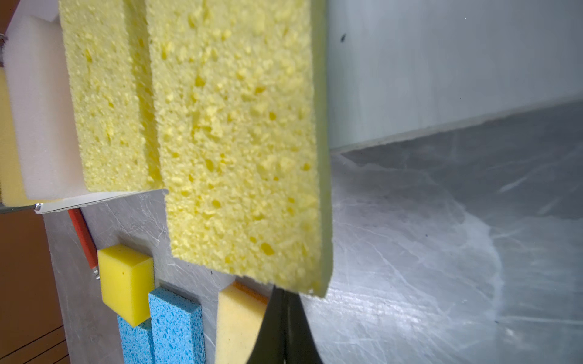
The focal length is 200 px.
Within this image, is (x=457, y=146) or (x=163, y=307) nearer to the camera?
(x=457, y=146)

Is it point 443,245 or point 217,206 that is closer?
point 217,206

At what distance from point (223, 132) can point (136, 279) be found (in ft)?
0.843

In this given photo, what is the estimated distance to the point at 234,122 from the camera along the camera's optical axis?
0.072 m

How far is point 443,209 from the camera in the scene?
113 mm

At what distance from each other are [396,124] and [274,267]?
2.36 inches

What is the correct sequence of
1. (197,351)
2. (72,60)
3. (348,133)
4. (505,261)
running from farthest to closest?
1. (197,351)
2. (72,60)
3. (505,261)
4. (348,133)

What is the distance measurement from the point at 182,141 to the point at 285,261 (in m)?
0.062

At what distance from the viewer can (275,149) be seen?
0.067 meters

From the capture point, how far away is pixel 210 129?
0.078 metres

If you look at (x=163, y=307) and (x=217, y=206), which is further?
(x=163, y=307)

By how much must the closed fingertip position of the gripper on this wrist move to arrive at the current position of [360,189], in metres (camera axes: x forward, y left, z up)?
(0.038, -0.050, 0.043)

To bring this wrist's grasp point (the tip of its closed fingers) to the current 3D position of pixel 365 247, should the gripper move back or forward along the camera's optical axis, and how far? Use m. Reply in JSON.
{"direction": "forward", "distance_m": 0.040}

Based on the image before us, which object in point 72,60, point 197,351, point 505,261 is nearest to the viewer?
point 505,261

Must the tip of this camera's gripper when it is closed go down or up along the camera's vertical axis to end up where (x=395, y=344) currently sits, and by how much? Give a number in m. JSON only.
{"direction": "down", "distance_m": 0.051}

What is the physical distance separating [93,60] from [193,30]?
8.0cm

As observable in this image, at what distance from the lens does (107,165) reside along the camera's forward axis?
119 mm

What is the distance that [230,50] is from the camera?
0.226 ft

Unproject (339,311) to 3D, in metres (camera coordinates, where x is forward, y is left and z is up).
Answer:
(0.148, -0.039, -0.091)

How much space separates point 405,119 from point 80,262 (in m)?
0.543

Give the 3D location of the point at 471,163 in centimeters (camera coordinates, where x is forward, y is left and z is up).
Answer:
(10.6, -9.7, 0.6)

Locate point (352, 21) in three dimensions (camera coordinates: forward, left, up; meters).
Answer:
(0.065, -0.022, 0.046)

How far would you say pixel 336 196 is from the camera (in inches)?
5.51

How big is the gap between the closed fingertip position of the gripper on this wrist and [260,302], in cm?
9.3

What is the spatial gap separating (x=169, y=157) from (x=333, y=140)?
7.2cm

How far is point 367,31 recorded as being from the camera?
6.4 centimetres

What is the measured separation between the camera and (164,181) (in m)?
0.095
